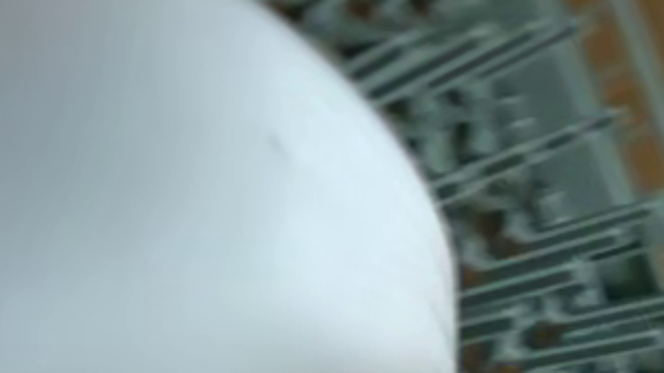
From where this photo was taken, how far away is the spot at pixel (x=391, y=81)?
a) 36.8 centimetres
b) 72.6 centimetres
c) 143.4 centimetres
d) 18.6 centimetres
a) 36.8 centimetres
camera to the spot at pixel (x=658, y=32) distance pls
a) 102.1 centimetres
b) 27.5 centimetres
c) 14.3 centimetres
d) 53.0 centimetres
d) 53.0 centimetres
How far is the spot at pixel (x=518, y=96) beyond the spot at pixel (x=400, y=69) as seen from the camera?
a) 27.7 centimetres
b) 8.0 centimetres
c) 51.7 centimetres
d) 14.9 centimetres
b) 8.0 centimetres
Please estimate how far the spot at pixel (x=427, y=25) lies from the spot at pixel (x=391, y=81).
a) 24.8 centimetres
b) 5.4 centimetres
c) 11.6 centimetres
b) 5.4 centimetres
